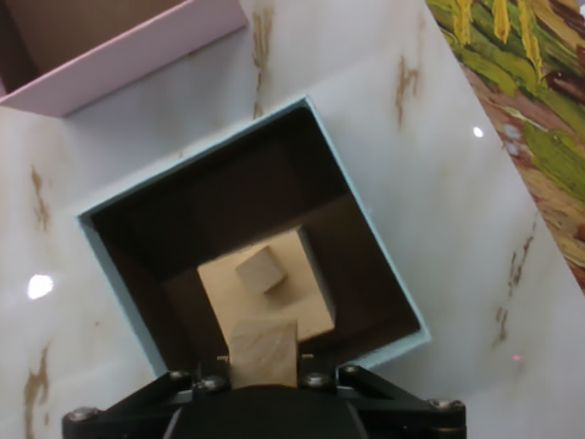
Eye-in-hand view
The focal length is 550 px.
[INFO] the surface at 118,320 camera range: 37 centimetres
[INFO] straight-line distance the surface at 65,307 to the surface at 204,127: 16 centimetres
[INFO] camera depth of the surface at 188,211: 36 centimetres
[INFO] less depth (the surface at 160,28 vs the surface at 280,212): the surface at 160,28
